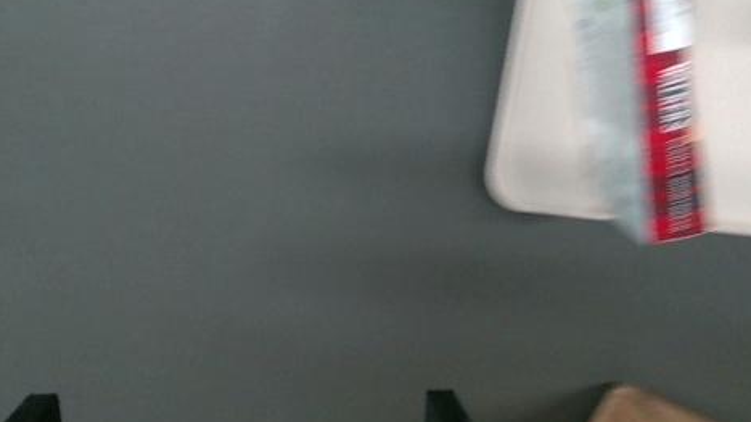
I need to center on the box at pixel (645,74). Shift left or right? Looks like right.
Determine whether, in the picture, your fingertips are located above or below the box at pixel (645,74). In the picture, the fingertips are below the box at pixel (645,74).
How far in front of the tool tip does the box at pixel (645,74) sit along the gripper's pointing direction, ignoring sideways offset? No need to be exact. The box at pixel (645,74): 236 mm.
